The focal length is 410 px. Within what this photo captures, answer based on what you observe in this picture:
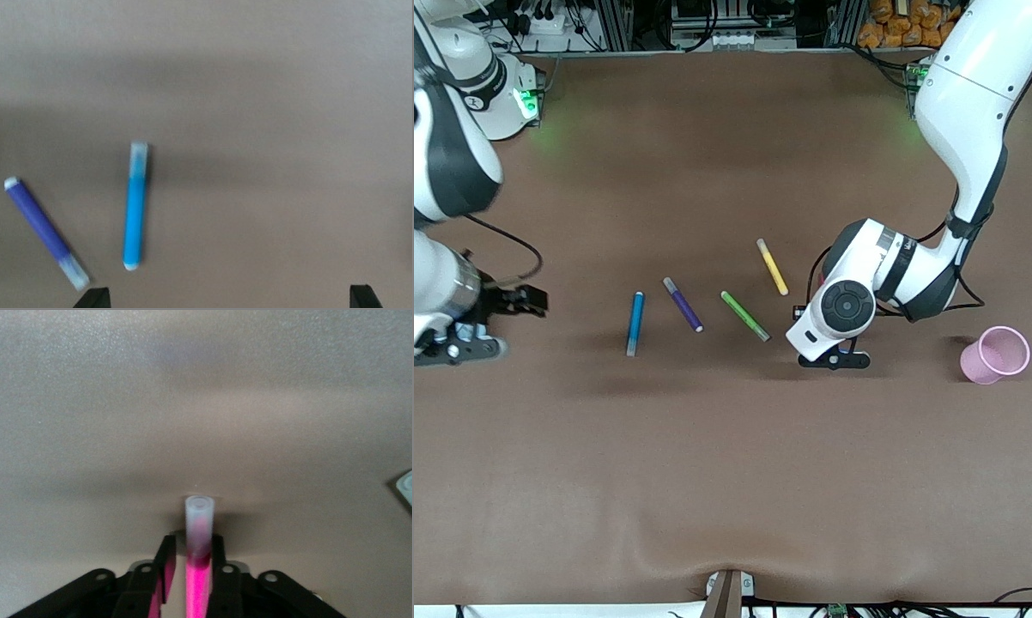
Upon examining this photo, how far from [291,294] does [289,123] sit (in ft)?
0.587

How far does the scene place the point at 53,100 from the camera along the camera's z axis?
0.407 meters

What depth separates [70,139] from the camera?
16.31 inches

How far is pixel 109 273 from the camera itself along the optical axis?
0.448m

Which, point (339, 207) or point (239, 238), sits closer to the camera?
point (339, 207)

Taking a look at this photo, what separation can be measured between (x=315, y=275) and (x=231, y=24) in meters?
0.256

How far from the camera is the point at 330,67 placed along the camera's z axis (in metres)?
0.341

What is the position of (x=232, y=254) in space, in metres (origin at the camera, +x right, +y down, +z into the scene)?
(0.028, 0.101, 0.411)

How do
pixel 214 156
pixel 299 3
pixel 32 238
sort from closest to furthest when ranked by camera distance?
1. pixel 299 3
2. pixel 214 156
3. pixel 32 238

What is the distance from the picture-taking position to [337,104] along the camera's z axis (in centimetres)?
34.8

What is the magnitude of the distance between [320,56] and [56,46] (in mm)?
242

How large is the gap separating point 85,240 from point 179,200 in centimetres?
11.5

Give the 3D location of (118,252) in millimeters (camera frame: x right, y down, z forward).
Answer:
(-89, 103, 439)

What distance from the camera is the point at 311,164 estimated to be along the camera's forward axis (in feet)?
1.207

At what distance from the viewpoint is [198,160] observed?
0.391 metres

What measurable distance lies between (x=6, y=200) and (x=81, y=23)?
204mm

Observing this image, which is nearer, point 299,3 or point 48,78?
point 299,3

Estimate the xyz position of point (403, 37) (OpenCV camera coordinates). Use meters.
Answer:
(0.166, -0.098, 0.321)

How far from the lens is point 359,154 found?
1.166 feet

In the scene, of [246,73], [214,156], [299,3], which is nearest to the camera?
[299,3]

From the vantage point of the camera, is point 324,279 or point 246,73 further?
point 324,279

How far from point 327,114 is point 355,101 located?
0.026 metres

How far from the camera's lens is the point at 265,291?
0.414 m
